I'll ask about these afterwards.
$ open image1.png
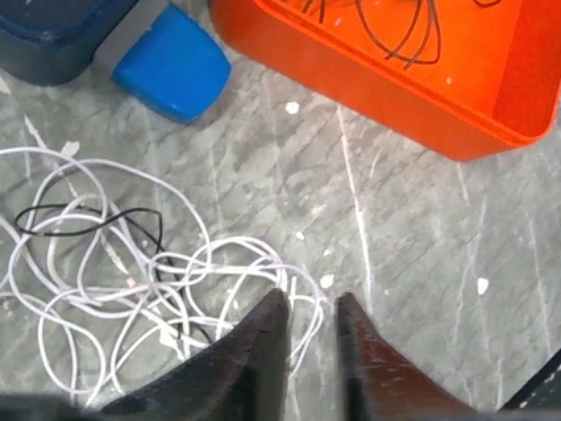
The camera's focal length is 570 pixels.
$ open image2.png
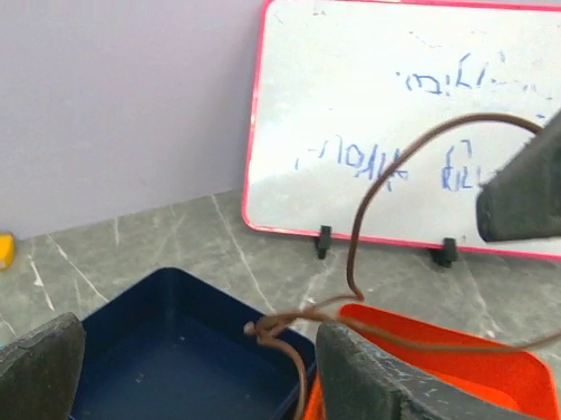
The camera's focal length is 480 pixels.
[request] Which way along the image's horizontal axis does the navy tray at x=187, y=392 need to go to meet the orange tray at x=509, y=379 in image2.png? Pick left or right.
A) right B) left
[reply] A)
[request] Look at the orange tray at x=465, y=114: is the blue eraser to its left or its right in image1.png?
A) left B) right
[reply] A)
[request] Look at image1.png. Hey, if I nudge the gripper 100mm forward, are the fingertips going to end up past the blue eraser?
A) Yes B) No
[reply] B)
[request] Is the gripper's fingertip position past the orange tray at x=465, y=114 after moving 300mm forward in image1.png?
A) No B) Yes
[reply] B)
